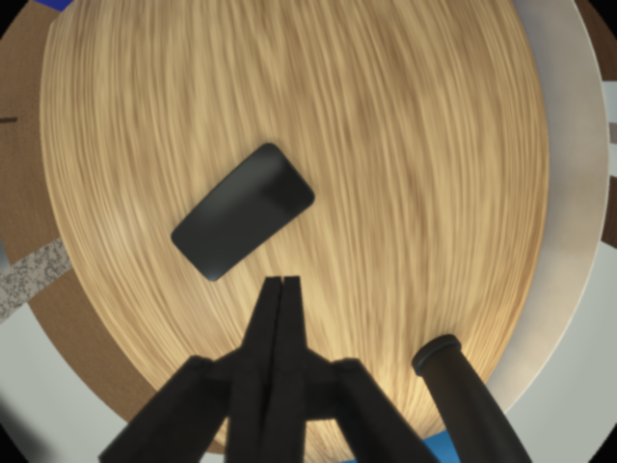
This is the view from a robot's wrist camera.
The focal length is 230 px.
camera range to the phone near (242,212) = 19.7 centimeters
the spot at pixel (456,22) z distance from camera = 14.2 centimeters
which farther the spot at pixel (114,289) vs the spot at pixel (159,368) = the spot at pixel (159,368)
